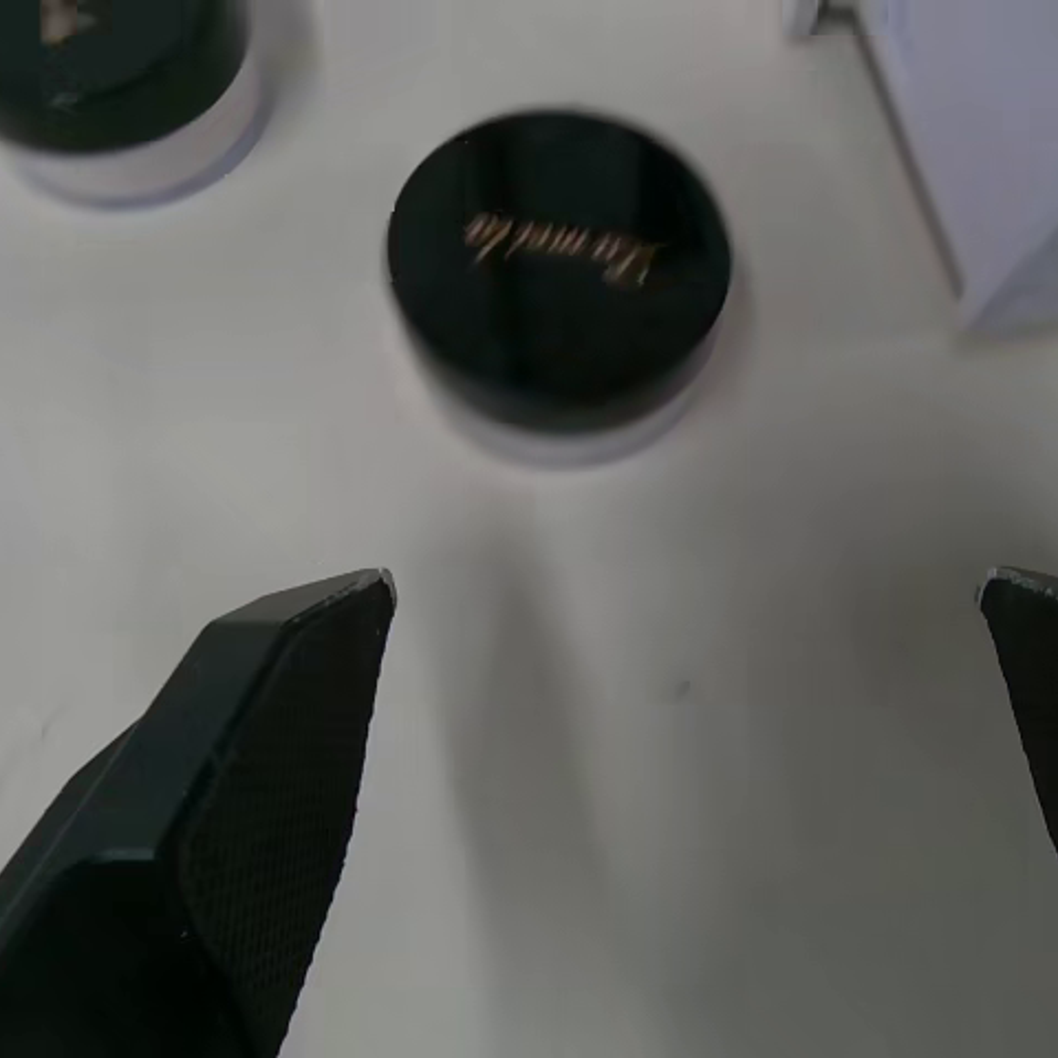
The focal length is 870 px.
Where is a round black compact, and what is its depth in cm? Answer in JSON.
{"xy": [558, 263], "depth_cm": 13.5}
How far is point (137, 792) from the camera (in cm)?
5.8
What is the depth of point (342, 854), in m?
0.08
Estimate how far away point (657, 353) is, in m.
0.13
